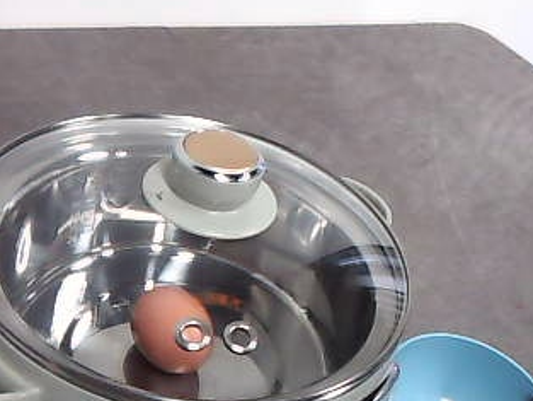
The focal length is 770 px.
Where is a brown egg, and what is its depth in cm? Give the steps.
Location: (171, 330)
Endpoints: (172, 287), (172, 374)
Size in pixels = 374 - 287 = 87 px
True size: about 5.2 cm
Depth = focal length * true size / size in pixels = 770 * 5.2 / 87 = 46.0 cm
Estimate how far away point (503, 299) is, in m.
0.687
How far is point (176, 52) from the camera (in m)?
0.867
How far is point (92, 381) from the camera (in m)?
0.324
